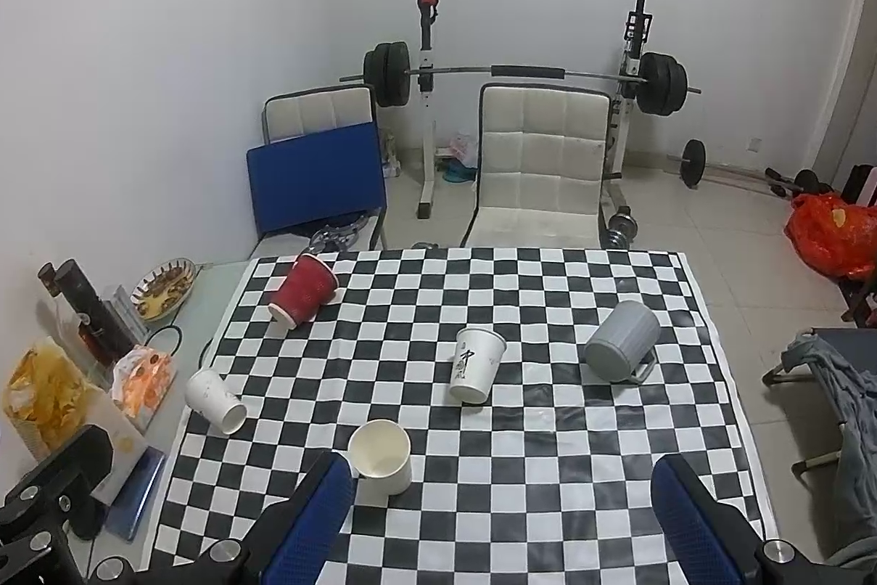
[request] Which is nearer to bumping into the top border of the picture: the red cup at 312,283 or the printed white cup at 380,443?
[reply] the red cup
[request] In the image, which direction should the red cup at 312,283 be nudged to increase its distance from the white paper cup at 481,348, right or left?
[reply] left
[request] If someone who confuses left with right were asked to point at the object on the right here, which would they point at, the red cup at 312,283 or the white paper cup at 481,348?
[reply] the red cup
